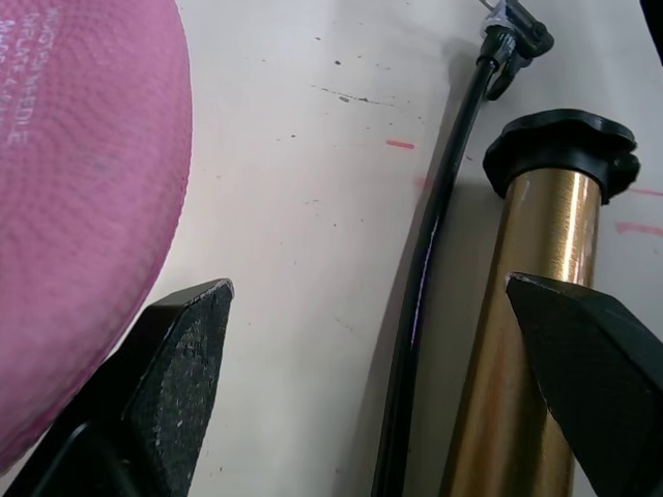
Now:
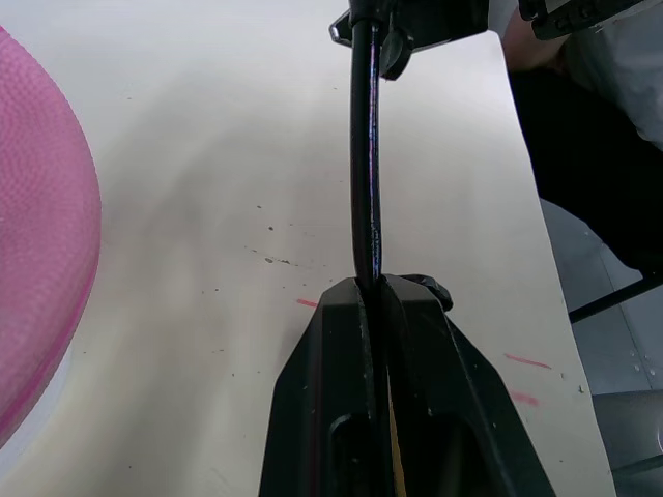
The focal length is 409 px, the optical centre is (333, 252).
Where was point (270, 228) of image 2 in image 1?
[337, 62]
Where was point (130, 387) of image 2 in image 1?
[224, 246]
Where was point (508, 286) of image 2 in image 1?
[618, 112]
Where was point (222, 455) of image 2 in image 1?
[342, 306]
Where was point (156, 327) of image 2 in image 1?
[236, 182]
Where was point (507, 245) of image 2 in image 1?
[611, 66]
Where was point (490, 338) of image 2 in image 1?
hidden
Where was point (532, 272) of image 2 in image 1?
[645, 95]
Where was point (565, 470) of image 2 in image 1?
out of view
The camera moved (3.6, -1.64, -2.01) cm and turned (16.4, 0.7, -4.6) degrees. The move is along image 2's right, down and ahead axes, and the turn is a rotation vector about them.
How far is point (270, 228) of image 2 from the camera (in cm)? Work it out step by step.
Same point in image 1: (337, 62)
Lens distortion: small
With the camera's turn undone = (337, 62) rotated by (-16.4, -0.7, 4.6) degrees = (341, 191)
Shift in x = 341 - 270 = 71 px
Pixels from centre = 341 - 333 = 8 px
Depth = (focal length * move right - pixels from centre * move ahead) / shift = (409 * 3.6 - 8 * (-2.01)) / 71 = (1472.4 - (-16.08)) / 71 = 1488.48 / 71 = 21.0 cm
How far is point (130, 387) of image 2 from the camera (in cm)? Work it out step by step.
Same point in image 1: (224, 246)
Lens distortion: small
With the camera's turn undone = (224, 246) rotated by (-16.4, -0.7, 4.6) degrees = (211, 356)
Shift in x = 211 - 130 = 81 px
Pixels from centre = 211 - 333 = -122 px
Depth = (focal length * move right - pixels from centre * move ahead) / shift = (409 * 3.6 - (-122) * (-2.01)) / 81 = (1472.4 - 245.22) / 81 = 1227.18 / 81 = 15.2 cm
